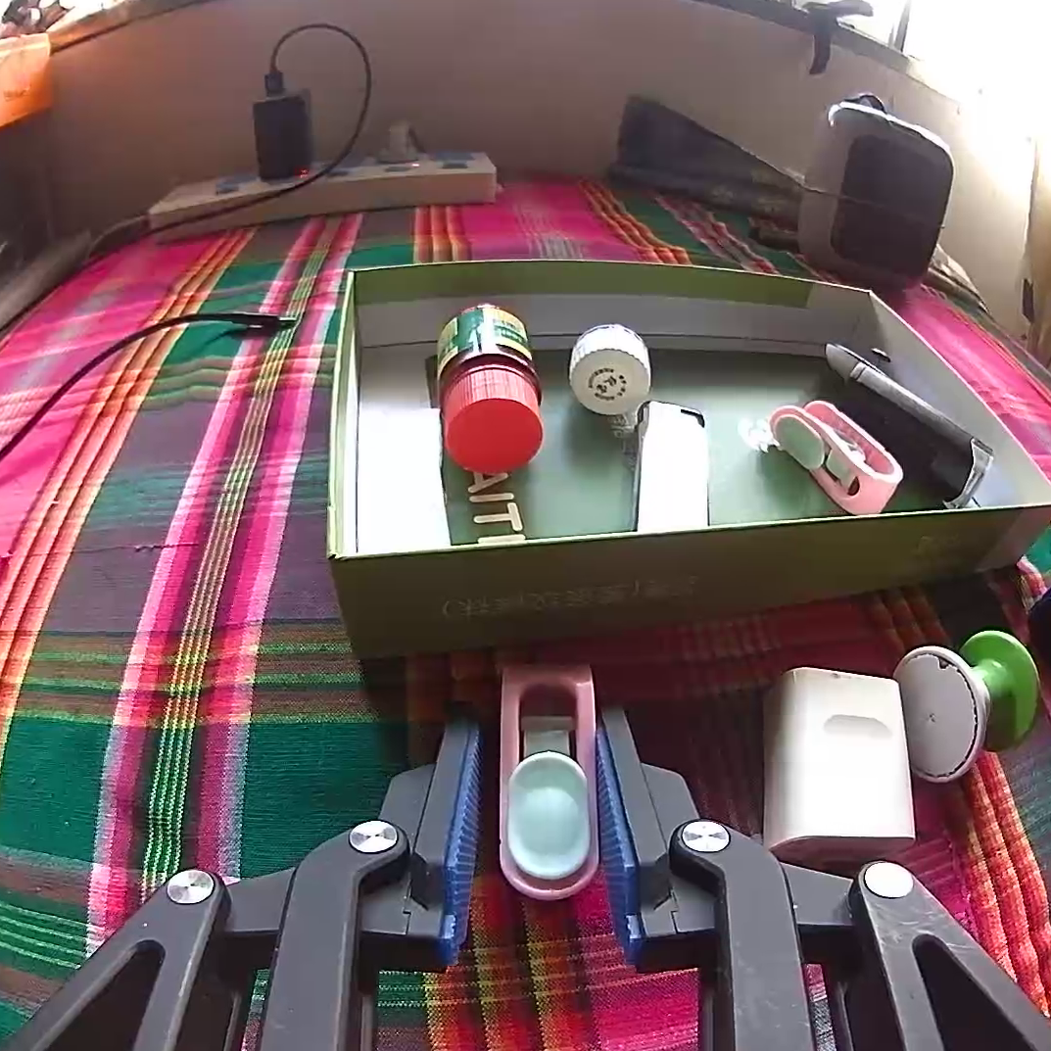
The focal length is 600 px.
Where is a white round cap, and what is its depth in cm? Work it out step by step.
Position in the image: (608, 368)
Edges: (570, 356), (650, 383)
Size in the image = sqrt((650 - 570)^2 + (383 - 356)^2) = 84 px
Actual size: about 2.8 cm
Distance from the camera = focal length * actual size / size in the image = 600 * 2.8 / 84 = 20.0 cm
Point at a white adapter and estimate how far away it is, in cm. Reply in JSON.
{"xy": [836, 783], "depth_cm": 10.6}
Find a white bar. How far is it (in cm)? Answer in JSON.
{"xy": [670, 464], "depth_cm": 17.3}
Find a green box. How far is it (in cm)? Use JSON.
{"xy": [631, 587], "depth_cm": 13.2}
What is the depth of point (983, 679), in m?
0.118
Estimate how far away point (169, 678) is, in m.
0.129
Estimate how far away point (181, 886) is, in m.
0.061
